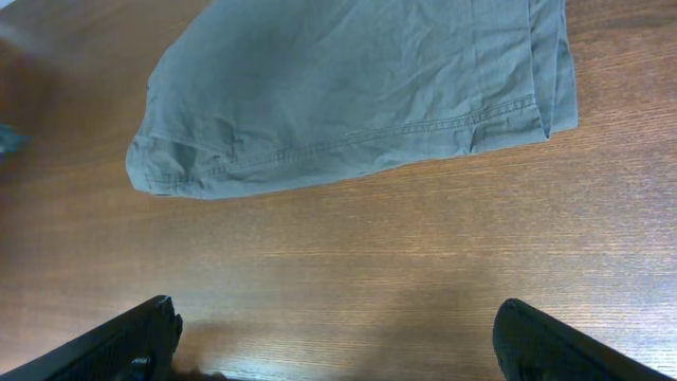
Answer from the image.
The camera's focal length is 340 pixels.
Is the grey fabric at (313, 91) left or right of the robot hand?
left

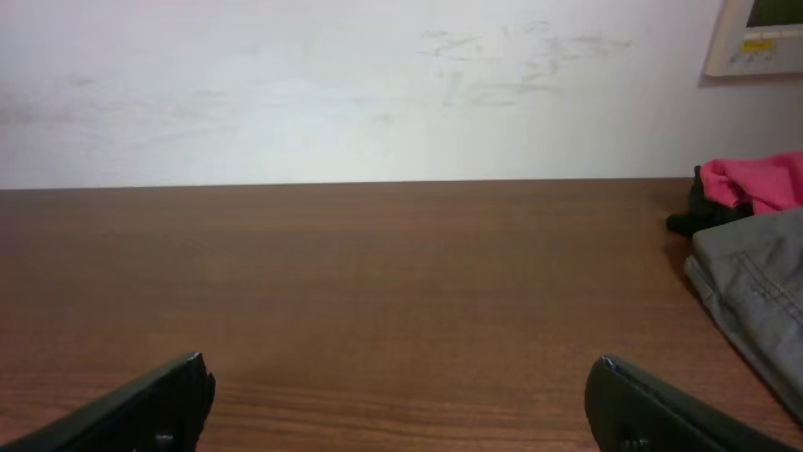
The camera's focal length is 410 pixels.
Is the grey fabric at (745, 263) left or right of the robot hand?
right

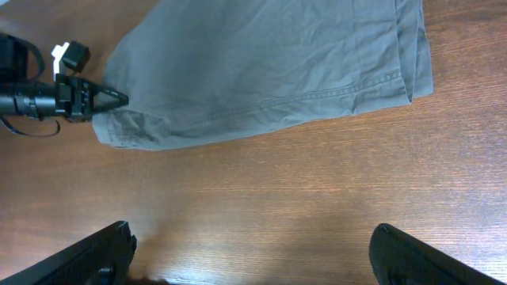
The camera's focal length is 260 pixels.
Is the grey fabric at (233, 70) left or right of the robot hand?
left

